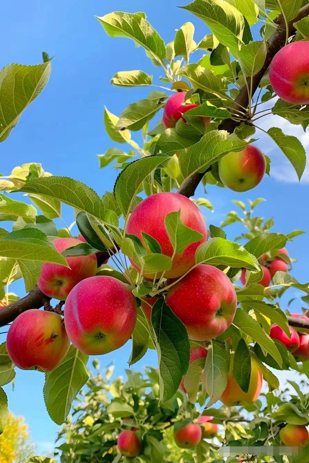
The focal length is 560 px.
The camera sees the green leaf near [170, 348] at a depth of 505 mm.
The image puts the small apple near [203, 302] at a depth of 521 mm.
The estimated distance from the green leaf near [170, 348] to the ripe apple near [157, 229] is 109 mm.
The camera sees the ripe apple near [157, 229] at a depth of 512 mm.
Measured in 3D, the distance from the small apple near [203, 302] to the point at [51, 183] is 178 mm.
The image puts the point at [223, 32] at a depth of 653 mm.
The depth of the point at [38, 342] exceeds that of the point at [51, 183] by 98 mm.
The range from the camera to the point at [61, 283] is 628 mm.
